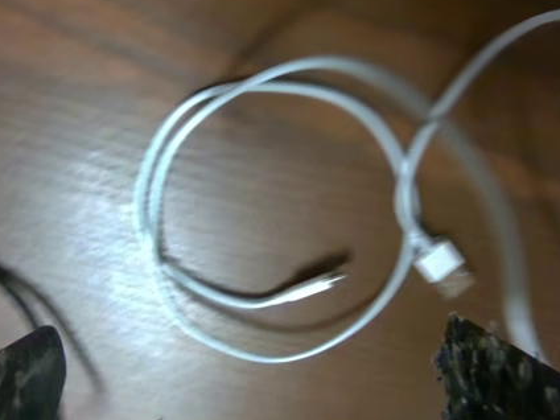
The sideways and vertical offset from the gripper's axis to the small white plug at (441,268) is 8.1 cm right and 2.1 cm down.
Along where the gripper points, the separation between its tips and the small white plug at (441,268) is 7.9 cm.
